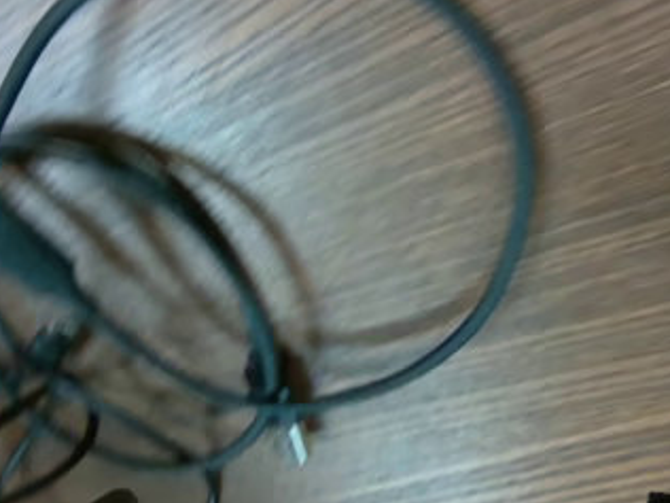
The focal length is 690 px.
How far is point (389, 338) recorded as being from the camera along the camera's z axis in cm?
18.1

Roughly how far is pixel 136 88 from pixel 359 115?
59 mm

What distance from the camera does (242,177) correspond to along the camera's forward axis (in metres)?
0.178

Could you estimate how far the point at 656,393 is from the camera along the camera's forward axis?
0.159 meters

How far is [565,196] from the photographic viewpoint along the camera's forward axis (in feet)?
0.493

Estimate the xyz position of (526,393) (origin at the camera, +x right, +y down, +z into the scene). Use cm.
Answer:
(5.0, 3.7, 17.2)

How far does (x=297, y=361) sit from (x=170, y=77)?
0.082m

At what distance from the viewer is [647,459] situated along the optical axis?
0.547 ft

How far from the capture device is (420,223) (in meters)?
0.165

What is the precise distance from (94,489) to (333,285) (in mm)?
131

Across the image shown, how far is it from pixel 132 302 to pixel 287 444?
62mm

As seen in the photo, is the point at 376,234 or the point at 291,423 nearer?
the point at 376,234

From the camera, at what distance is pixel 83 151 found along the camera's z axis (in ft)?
0.626

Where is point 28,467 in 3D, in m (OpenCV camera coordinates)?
(-0.110, 0.078, 0.256)

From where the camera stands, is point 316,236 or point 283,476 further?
point 283,476

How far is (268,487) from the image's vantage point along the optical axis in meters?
0.218

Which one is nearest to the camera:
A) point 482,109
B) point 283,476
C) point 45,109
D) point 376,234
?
point 482,109

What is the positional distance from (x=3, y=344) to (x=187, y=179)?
0.325ft

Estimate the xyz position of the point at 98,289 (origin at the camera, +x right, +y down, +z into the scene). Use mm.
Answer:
(-69, 12, 211)

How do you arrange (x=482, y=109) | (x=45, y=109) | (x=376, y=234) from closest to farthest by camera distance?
(x=482, y=109)
(x=376, y=234)
(x=45, y=109)

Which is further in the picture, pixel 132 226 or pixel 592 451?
pixel 132 226

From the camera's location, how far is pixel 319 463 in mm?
206

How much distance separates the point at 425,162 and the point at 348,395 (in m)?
0.070
